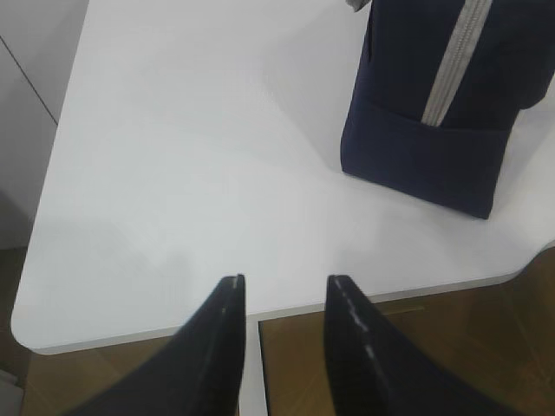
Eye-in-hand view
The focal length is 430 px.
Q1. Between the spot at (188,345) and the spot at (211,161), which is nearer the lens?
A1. I'd say the spot at (188,345).

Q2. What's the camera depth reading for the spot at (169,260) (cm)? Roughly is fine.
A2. Its depth is about 37 cm.

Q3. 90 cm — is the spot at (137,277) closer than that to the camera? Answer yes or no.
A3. yes

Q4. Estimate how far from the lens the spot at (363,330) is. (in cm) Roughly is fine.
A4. 9 cm, roughly.

